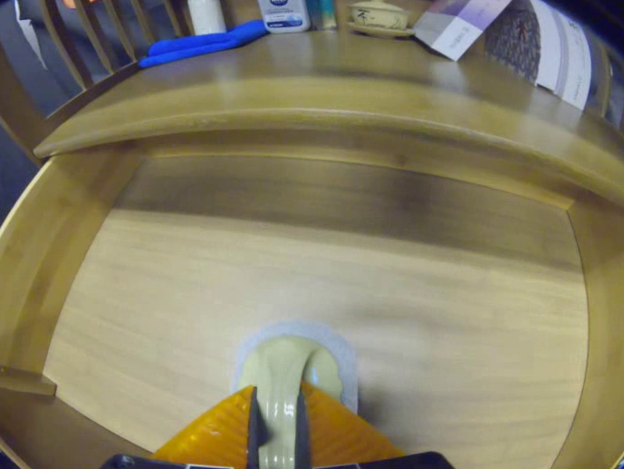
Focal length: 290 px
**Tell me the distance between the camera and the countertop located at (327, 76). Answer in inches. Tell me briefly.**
Close to 6.6 inches.

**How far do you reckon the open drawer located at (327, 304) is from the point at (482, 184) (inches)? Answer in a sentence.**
I get 8.6 inches.

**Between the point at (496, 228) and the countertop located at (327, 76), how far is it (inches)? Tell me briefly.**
Somewhere around 8.0 inches.

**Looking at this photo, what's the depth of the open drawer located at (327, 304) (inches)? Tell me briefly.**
Maybe 7.8 inches.

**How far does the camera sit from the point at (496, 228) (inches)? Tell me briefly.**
Looks like 9.1 inches.

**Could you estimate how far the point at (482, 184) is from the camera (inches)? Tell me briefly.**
Approximately 10.4 inches.

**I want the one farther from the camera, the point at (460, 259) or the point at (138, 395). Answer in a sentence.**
The point at (460, 259) is deeper.

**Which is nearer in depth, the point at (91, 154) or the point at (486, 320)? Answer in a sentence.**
The point at (486, 320) is in front.

